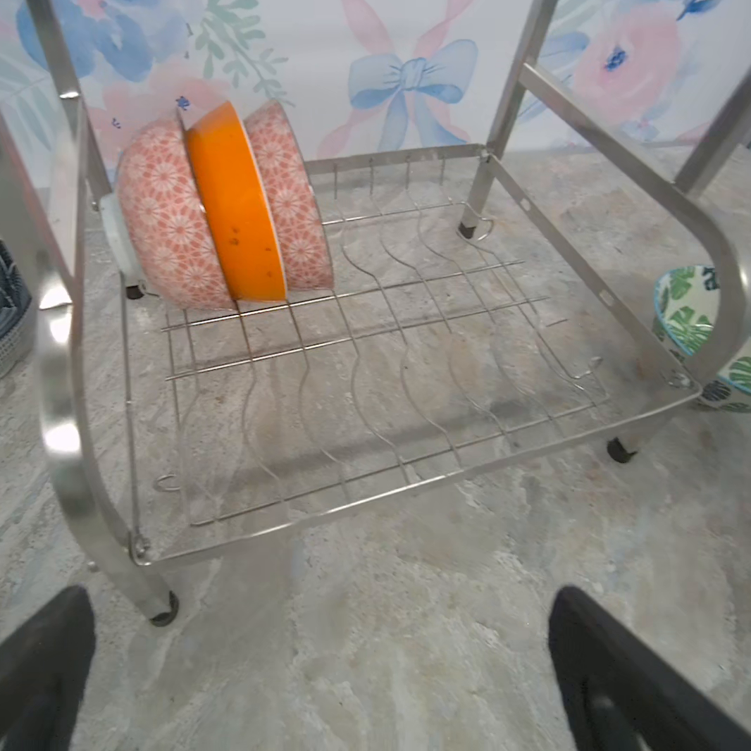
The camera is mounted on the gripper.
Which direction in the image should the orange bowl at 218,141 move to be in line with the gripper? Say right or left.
Right.
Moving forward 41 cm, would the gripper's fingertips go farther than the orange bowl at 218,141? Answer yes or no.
Yes.
